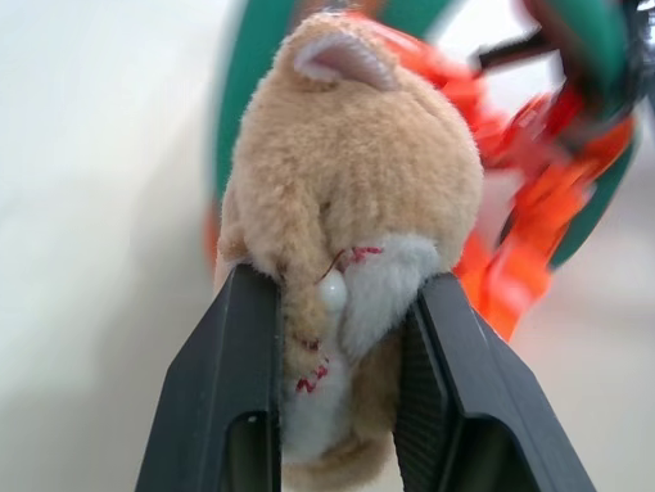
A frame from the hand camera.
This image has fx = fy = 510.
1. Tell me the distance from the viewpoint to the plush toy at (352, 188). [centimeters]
It's 7.4 cm away.
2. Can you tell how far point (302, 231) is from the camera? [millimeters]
Maybe 73 mm.
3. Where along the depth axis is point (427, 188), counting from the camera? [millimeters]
Depth: 76 mm.
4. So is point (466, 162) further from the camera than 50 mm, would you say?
Yes.
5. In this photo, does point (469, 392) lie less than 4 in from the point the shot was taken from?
Yes.
